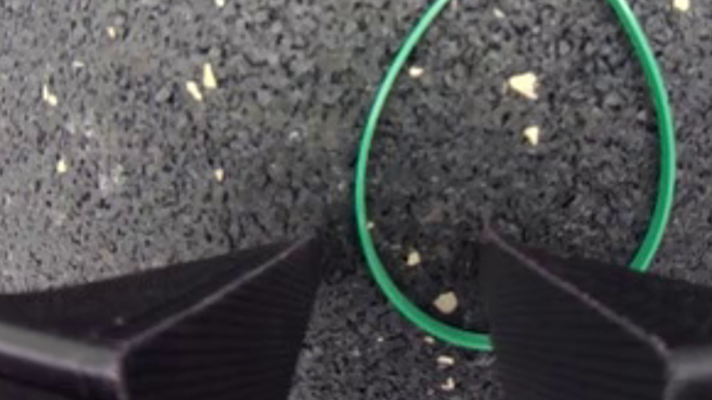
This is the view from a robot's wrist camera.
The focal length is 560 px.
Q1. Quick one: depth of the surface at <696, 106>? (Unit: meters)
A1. about 0.10 m

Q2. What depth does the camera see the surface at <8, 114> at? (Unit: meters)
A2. about 0.12 m

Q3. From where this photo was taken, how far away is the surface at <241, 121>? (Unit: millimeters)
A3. about 112 mm

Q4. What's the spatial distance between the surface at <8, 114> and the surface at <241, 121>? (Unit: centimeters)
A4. about 6 cm

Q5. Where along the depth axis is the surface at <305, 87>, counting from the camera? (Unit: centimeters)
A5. about 11 cm

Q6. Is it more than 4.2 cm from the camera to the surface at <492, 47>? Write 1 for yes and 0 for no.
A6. 1

